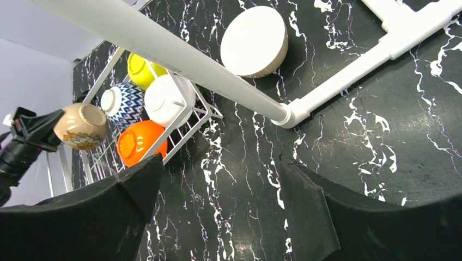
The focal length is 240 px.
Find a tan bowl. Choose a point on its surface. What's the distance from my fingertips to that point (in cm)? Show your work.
Where the fingertips would meet: pixel (218, 160), depth ≈ 14.9 cm
Tan bowl: pixel (80, 128), depth ≈ 49.9 cm
Ahead = object depth - fingertip depth = 49.9 - 14.9 = 35.0 cm
Right of the fingertips ≈ -31.3 cm
Down from the fingertips ≈ -2.8 cm
Total distance = sqrt(ahead^2 + right^2 + down^2) = sqrt(35.0^2 + (-31.3)^2 + (-2.8)^2) = 47.0 cm
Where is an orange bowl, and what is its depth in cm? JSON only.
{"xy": [141, 134], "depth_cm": 46.0}
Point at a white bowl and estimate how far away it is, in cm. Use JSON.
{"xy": [255, 41], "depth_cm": 38.1}
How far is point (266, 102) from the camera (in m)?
0.287
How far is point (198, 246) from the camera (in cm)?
45.8
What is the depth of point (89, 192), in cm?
8.5
